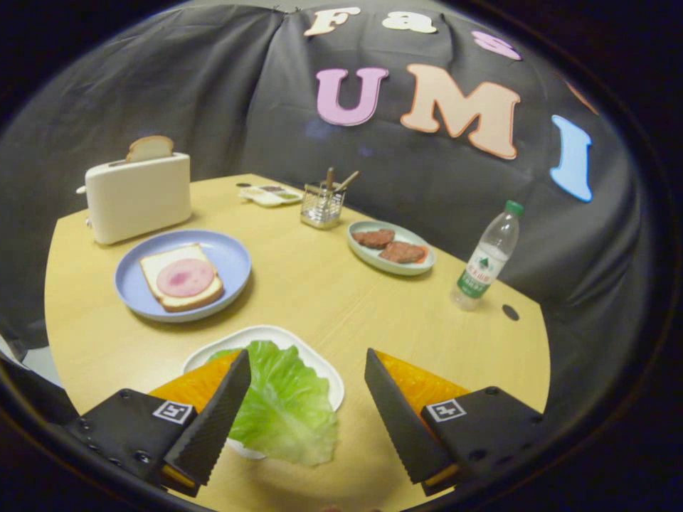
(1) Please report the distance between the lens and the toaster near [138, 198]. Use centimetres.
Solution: Approximately 28.9 cm.
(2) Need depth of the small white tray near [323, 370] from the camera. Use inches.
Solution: Roughly 9.0 in.
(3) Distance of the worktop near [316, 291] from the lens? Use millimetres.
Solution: Maybe 353 mm.
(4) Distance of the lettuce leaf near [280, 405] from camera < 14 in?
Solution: yes
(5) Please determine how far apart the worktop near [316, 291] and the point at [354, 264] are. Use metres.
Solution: Around 0.115 m.
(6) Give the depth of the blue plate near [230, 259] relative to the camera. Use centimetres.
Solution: Approximately 34.2 cm.
